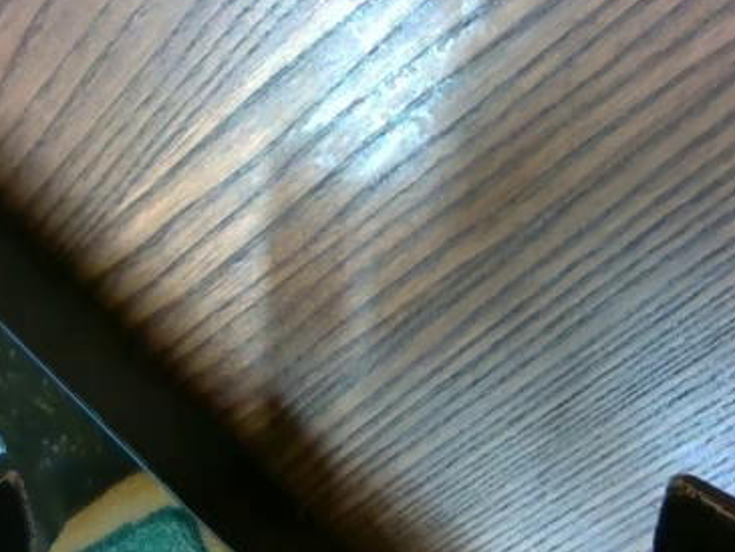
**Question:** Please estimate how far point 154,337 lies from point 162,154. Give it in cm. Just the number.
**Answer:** 5.2

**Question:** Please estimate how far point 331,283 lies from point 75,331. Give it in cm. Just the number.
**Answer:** 6.8

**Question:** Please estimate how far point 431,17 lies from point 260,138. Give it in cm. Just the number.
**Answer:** 5.1

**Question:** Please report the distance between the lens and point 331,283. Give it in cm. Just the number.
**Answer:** 17.3

